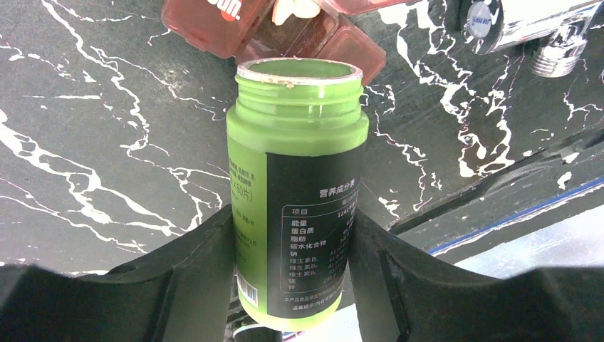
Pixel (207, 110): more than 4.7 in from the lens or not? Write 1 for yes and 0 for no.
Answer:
1
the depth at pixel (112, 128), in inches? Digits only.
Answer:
6.4
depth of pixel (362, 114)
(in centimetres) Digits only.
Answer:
10.2
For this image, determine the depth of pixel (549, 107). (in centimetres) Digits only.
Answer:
20.2
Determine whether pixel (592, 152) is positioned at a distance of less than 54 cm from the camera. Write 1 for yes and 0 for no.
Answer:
1
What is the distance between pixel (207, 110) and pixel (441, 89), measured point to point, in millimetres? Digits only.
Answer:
133
